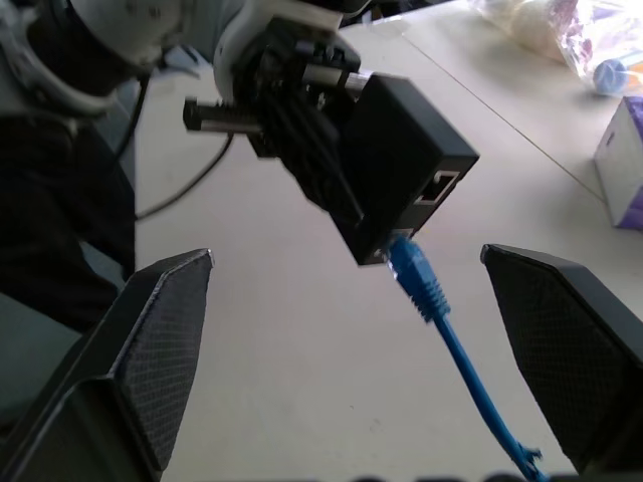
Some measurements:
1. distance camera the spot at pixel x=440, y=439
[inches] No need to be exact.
9 in.
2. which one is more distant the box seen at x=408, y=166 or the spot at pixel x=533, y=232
The spot at pixel x=533, y=232.
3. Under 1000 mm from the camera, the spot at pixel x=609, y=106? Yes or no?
Yes.
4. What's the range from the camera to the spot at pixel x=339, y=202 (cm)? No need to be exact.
14 cm.
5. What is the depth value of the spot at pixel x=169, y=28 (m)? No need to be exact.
0.20 m.
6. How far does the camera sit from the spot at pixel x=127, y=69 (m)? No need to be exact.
0.22 m.
